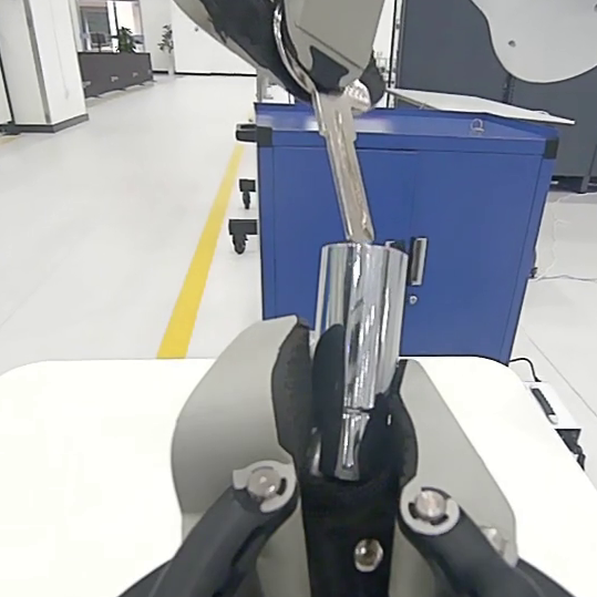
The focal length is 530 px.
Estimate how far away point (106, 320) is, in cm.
202.7
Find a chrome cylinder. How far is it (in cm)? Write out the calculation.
Location: (361, 278)
Endpoints: (345, 479), (366, 244)
Apparent size = √((366 - 345)² + (479 - 244)²) = 236 px
True size ≈ 5.0 cm
Depth = focal length · true size / apparent size = 530 · 5.0 / 236 = 11.2 cm
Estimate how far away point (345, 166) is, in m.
0.125
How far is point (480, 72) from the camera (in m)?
3.659
